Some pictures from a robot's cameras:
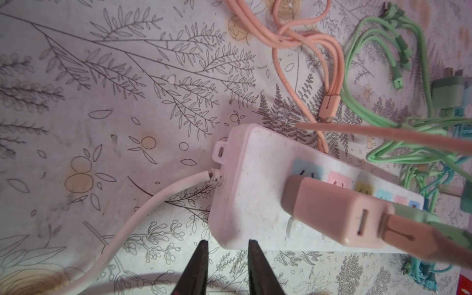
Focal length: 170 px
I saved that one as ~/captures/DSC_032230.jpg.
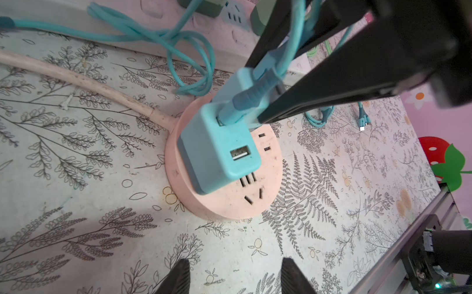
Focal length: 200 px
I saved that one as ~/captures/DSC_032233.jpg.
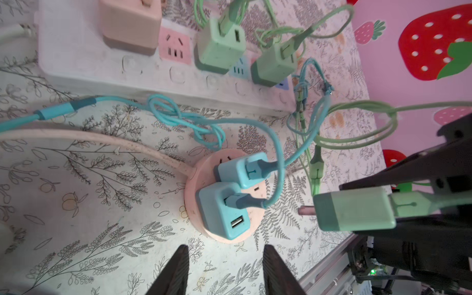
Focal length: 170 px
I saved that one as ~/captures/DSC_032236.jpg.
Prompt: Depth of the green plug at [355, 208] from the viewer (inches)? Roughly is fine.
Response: 5

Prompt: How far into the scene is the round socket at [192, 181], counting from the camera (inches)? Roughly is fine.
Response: 7

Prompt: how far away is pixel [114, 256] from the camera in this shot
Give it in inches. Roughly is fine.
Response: 6

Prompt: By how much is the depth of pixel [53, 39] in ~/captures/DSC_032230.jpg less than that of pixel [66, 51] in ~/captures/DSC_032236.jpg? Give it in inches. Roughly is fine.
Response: 2

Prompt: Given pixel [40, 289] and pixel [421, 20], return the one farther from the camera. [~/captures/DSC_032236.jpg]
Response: pixel [421, 20]

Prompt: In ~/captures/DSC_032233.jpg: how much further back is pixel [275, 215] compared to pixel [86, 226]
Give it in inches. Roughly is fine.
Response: 3

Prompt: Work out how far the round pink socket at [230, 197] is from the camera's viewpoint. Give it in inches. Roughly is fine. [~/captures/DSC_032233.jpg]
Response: 6

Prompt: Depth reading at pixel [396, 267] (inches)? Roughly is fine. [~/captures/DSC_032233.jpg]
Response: 11

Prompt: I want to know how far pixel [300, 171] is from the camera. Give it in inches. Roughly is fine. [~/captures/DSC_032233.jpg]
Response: 9

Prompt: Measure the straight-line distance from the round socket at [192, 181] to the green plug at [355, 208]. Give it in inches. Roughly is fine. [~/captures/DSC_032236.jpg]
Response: 6

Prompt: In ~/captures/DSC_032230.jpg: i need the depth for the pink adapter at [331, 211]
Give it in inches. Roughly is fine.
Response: 3

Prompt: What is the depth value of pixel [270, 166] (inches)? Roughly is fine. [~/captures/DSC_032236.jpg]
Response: 5

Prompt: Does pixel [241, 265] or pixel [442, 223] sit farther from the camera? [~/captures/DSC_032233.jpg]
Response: pixel [442, 223]

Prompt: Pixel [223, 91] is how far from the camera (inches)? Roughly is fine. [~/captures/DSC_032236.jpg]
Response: 8

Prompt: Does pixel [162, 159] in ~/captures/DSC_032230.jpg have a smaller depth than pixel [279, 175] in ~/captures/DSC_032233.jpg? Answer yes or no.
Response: Yes.

